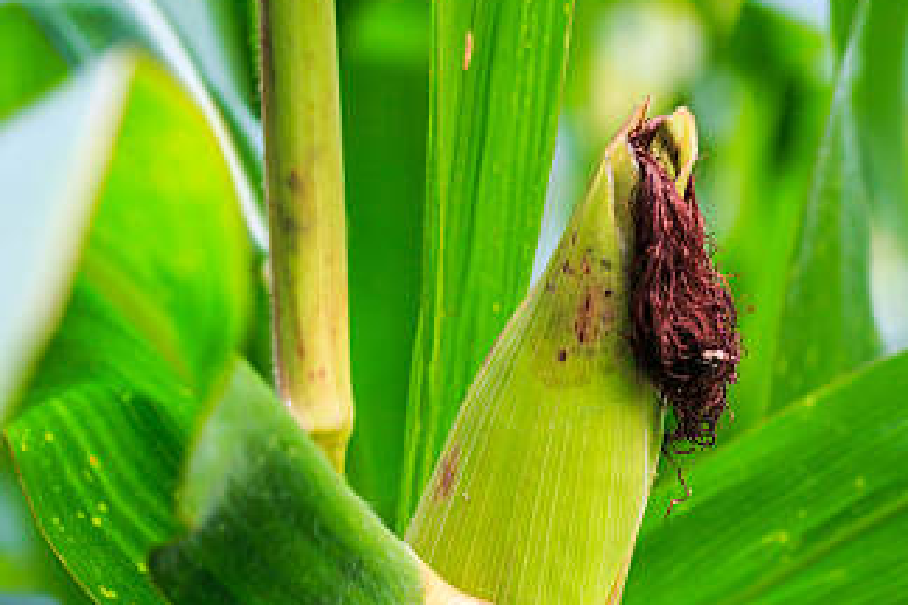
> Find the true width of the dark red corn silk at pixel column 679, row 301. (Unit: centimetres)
roughly 2.1 centimetres
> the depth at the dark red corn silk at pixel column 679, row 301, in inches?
roughly 17.7 inches
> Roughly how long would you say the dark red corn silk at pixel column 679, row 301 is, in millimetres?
roughly 69 millimetres
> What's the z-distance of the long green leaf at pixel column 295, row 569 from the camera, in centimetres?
roughly 39.4 centimetres
